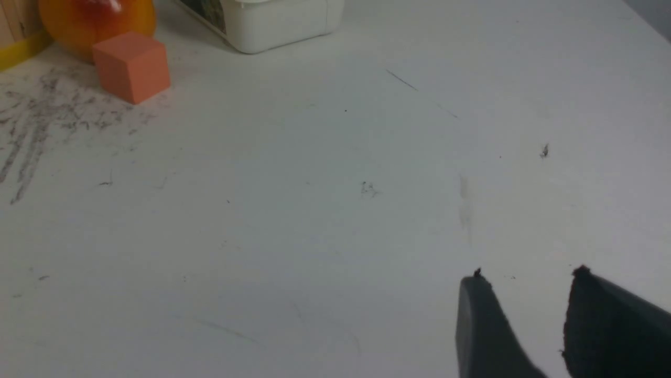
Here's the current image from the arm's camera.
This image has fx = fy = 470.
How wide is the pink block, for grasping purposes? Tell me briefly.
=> Looks like 5cm.
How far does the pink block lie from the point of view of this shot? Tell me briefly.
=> I'd say 32cm.
